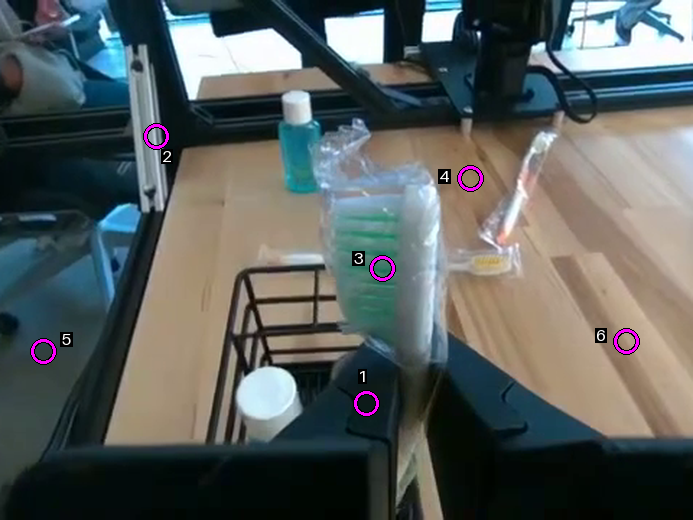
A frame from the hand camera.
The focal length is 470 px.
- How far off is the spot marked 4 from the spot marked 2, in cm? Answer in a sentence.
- The distance is about 30.2 cm.
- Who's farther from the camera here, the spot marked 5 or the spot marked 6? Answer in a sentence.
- I'd go with the spot marked 5.
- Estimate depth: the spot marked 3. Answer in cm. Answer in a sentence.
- I'd estimate 8.5 cm.
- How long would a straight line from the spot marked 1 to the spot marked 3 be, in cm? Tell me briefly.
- approx 2.6 cm
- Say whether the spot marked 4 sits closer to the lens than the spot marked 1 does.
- No
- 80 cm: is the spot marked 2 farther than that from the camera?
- No
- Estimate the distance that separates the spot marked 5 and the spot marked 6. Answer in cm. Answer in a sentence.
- I'd say 152.0 cm.
